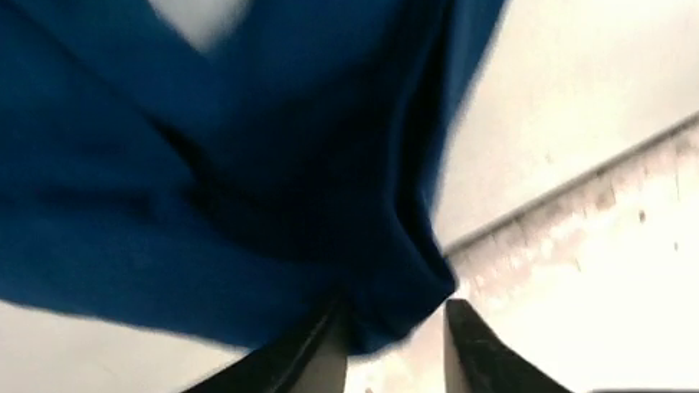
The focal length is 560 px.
To be in line with the fabric at <153, 183>, the fingertips should slide 74 mm left.
To be level with the fabric at <153, 183>, the gripper must still advance 40 mm.
